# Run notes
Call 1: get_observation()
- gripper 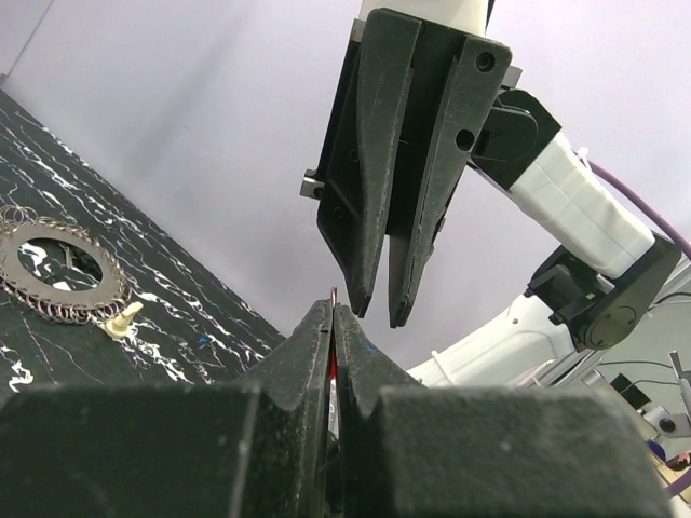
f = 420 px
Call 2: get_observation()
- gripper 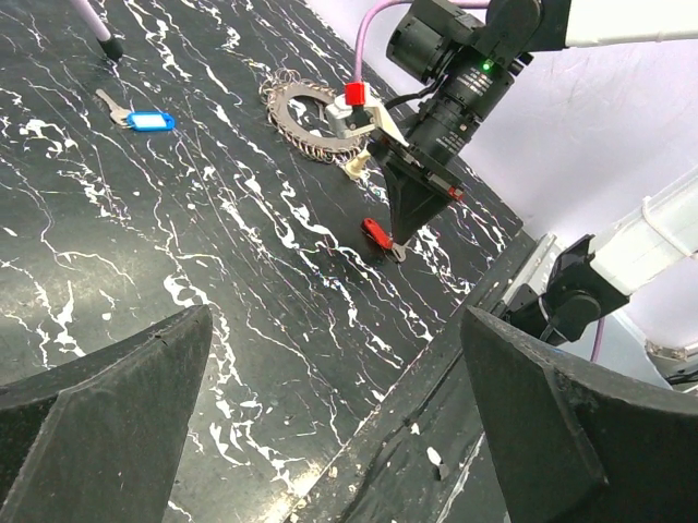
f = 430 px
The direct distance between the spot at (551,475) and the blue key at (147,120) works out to 467 millimeters.
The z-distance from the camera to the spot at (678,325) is 688 millimeters.
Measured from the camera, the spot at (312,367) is 378 millimeters away.
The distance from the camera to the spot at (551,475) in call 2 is 87 millimeters.
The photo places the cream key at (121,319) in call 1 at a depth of 447 millimeters.
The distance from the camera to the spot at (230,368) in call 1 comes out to 560 millimeters.
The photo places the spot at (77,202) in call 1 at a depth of 593 millimeters.
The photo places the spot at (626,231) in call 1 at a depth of 375 millimeters.
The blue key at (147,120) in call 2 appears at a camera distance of 437 millimeters.
